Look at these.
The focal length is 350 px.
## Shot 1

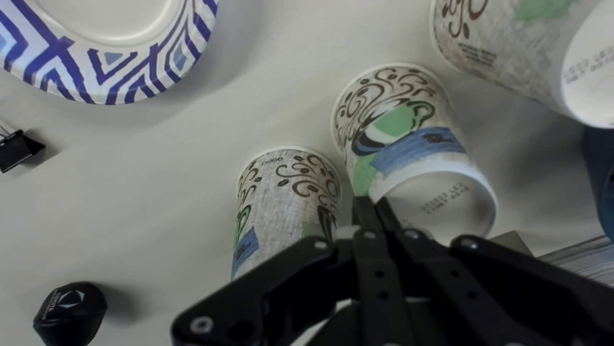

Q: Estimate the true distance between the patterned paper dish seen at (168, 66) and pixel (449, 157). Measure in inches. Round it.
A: 6 inches
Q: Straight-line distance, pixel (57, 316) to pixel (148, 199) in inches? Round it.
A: 6 inches
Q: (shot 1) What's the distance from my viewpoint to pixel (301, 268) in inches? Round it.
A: 4 inches
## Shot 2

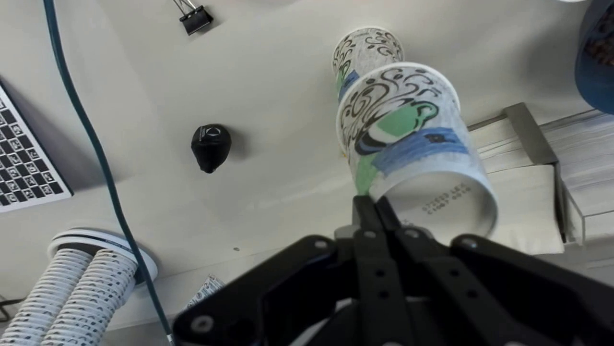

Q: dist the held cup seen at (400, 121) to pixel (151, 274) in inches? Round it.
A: 32 inches
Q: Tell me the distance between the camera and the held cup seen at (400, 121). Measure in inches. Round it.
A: 7 inches
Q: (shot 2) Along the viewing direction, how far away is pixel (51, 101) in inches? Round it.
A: 20 inches
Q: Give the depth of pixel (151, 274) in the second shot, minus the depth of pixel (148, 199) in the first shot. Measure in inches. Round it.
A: 21 inches
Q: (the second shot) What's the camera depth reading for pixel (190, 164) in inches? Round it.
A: 23 inches
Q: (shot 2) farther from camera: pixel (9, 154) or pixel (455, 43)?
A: pixel (9, 154)
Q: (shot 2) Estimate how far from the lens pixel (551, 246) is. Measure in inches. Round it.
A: 19 inches
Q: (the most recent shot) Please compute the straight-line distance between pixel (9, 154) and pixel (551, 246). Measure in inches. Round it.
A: 33 inches
